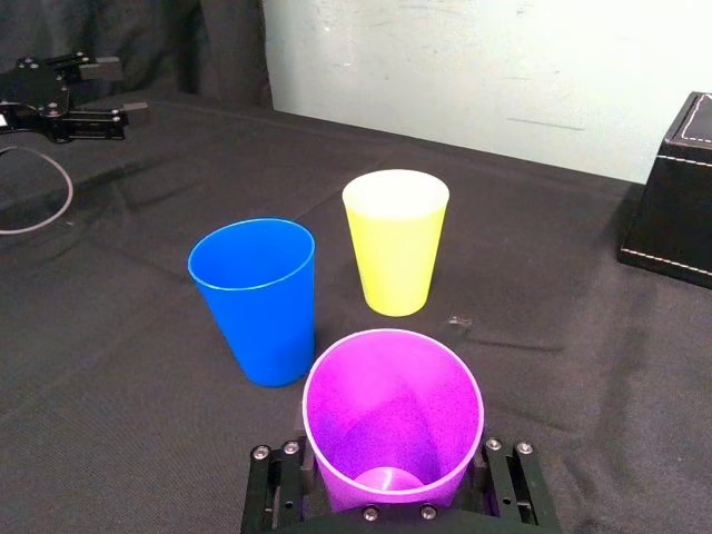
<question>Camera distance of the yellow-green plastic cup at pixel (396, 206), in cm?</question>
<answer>about 29.4 centimeters</answer>
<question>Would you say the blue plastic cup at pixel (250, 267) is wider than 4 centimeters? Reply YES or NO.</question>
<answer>YES</answer>
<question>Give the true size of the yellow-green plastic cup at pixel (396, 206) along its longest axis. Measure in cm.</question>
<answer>about 9.5 centimeters</answer>
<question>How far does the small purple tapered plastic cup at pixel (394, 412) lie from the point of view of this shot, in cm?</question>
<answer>about 18.4 centimeters</answer>
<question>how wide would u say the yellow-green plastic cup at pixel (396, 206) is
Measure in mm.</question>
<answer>about 53 millimeters</answer>
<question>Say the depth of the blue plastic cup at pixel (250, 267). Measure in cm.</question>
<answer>about 25.9 centimeters</answer>
